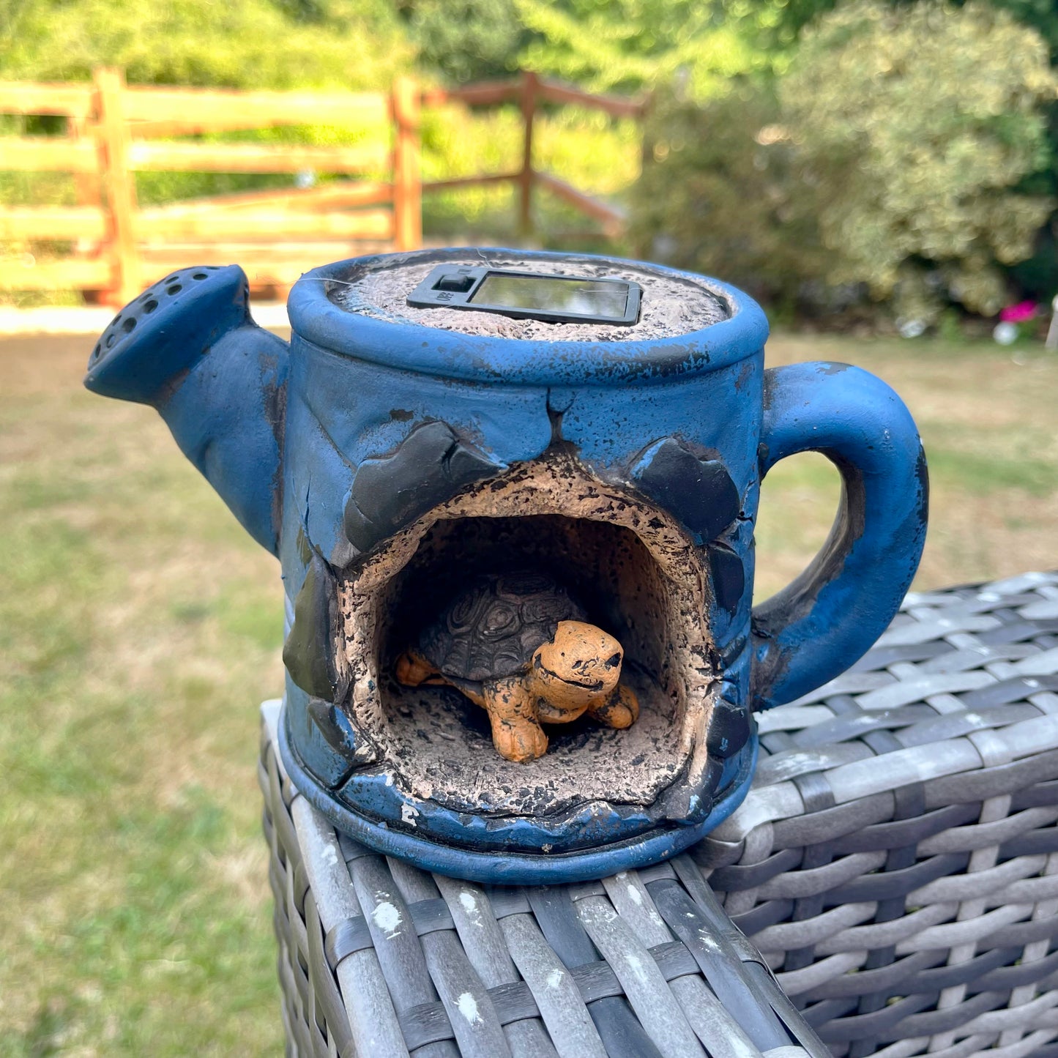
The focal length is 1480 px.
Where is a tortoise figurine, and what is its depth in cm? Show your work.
Position in the image: (522, 660)
Endpoints: (427, 627), (638, 703)
Size in the image = √((638 − 427)² + (703 − 627)²) = 224 px
Actual size ≈ 5.7 cm
Depth = focal length × actual size / size in the image = 1480 × 5.7 / 224 = 37.7 cm
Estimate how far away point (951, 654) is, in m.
0.428
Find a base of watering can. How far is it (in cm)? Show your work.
Position in the image: (506, 860)
Endpoints: (294, 784), (722, 822)
Size in the image = √((722 − 294)² + (822 − 784)²) = 430 px
Actual size ≈ 9.8 cm
Depth = focal length × actual size / size in the image = 1480 × 9.8 / 430 = 33.7 cm
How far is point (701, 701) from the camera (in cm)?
34.3
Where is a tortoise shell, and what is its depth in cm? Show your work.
Position in the image: (497, 625)
Endpoints: (425, 657), (567, 594)
Size in the image = √((567 − 425)² + (657 − 594)²) = 155 px
Actual size ≈ 4.0 cm
Depth = focal length × actual size / size in the image = 1480 × 4.0 / 155 = 38.2 cm
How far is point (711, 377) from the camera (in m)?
0.313
